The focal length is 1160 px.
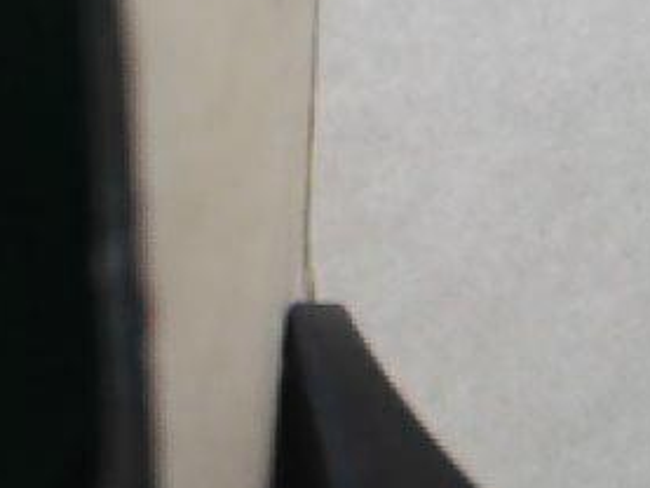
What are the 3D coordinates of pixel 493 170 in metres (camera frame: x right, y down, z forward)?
(0.022, -0.010, 0.156)

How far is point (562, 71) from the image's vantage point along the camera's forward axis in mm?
156

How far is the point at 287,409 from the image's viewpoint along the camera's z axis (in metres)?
0.108

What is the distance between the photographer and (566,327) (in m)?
0.177

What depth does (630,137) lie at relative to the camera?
0.169 metres

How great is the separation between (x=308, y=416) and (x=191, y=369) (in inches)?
0.49

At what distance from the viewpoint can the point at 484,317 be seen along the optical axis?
167mm

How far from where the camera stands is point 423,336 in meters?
0.161

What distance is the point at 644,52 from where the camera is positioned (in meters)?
0.164

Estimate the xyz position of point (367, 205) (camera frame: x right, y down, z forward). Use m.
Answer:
(0.005, -0.005, 0.146)

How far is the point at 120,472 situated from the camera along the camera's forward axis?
0.088 m

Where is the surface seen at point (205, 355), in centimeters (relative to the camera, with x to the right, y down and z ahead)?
(-1.1, 1.0, 10.5)

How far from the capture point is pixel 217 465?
0.310 ft
